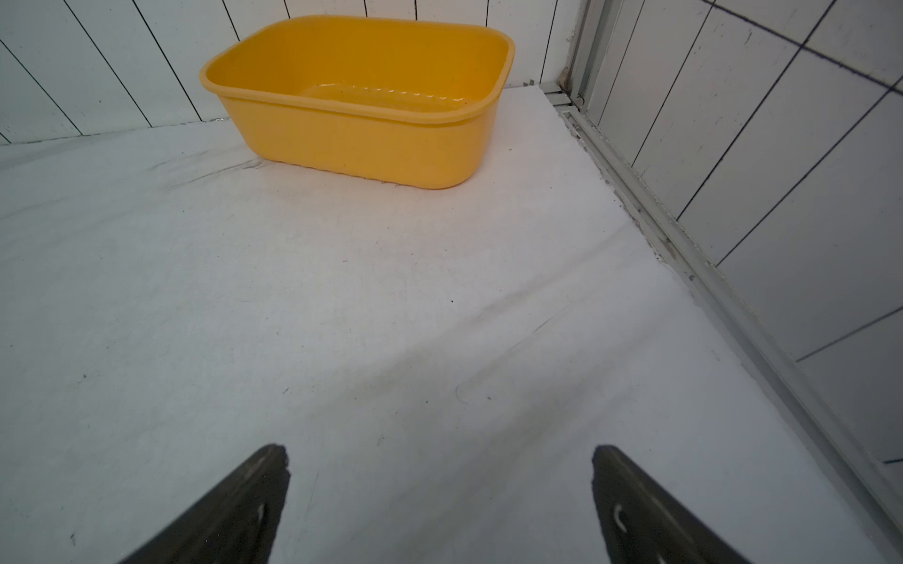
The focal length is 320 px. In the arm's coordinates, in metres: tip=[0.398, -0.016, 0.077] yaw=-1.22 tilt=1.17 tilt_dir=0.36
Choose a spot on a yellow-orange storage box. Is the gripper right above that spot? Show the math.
Yellow-orange storage box: at (360, 131)
Spot straight below the gripper: (443, 496)
Offset right in the picture ≈ -0.061 m
Offset up in the picture ≈ 0.201 m
Picture right, in the arm's axes = (cos(yaw), sin(yaw)) = (cos(-1.22), sin(-1.22)) = (0.344, -0.939)
Picture up, in the arm's axes = (-sin(yaw), cos(yaw)) = (0.939, 0.344)
Move = offset right × picture right + offset up × picture up = -0.061 × (0.344, -0.939) + 0.201 × (0.939, 0.344) = (0.168, 0.126) m
New position = tip + move = (0.398, -0.016) + (0.168, 0.126) = (0.566, 0.110) m
Length of the move = √(0.168² + 0.126²) = 0.210 m
Lined up (within 0.02 m)? 0.210 ≥ 0.02, so no
